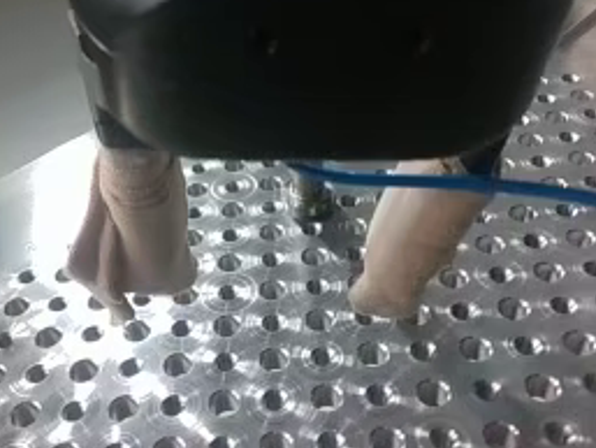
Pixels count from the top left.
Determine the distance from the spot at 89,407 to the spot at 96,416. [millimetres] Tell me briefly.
The actual distance between the spot at 89,407 and the spot at 96,416 is close to 4mm.

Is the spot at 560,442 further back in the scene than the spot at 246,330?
No

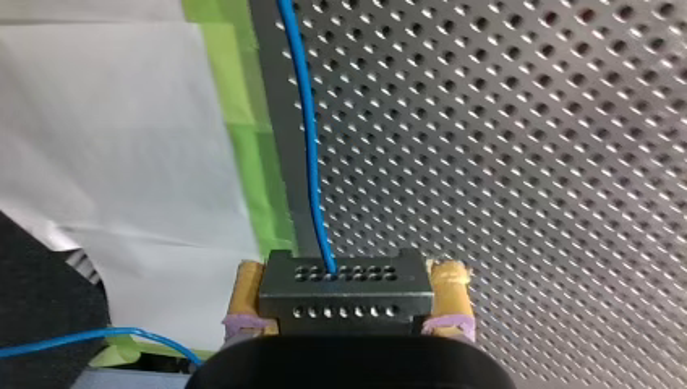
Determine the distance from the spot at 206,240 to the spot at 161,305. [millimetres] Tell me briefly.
The actual distance between the spot at 206,240 and the spot at 161,305 is close to 168mm.

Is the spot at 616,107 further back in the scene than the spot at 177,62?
No

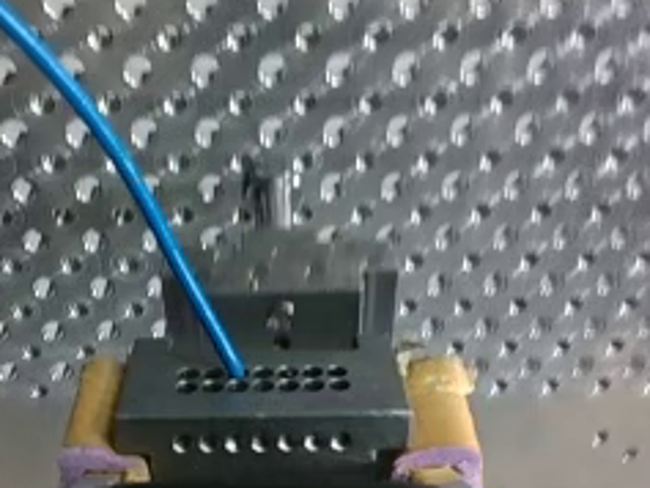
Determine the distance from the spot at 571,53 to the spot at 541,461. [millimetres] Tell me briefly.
The actual distance between the spot at 571,53 and the spot at 541,461 is close to 184mm.

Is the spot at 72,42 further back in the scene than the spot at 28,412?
No

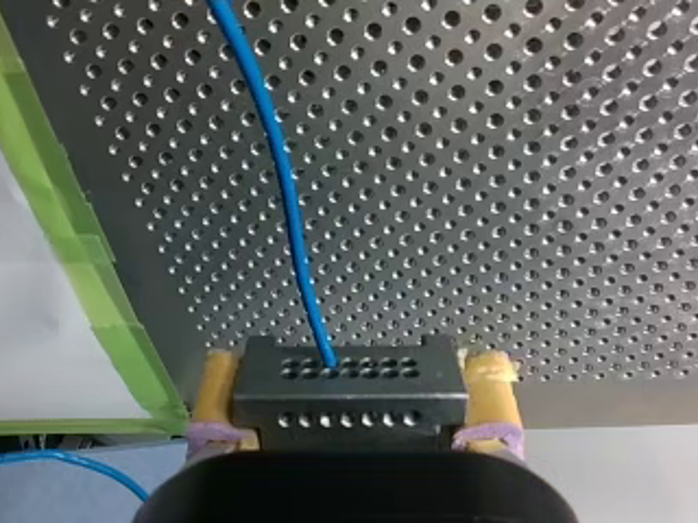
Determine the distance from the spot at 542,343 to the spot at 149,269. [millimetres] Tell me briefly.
The actual distance between the spot at 542,343 and the spot at 149,269 is close to 295mm.

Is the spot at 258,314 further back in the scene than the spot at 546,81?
Yes

